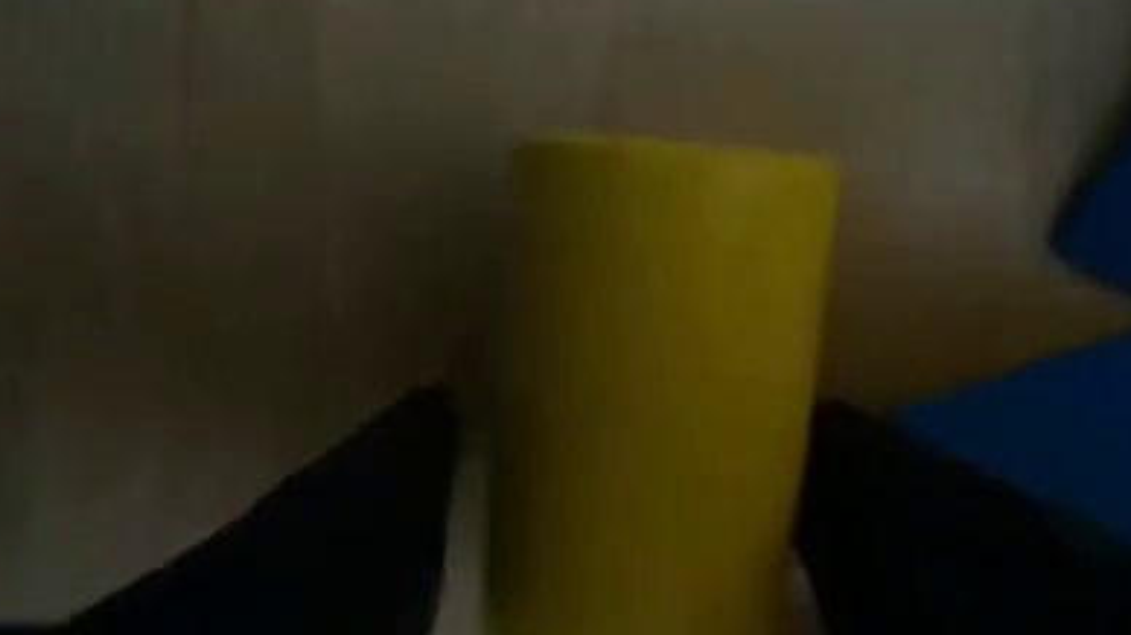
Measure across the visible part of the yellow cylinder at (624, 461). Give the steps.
Real span ≈ 2.9 cm
Endpoints: (494, 451), (799, 475)
Apparent span = √((799 - 494)² + (475 - 451)²) = 306 px
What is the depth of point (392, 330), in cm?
10.5
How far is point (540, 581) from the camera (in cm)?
8.7
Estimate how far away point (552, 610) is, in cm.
8.7
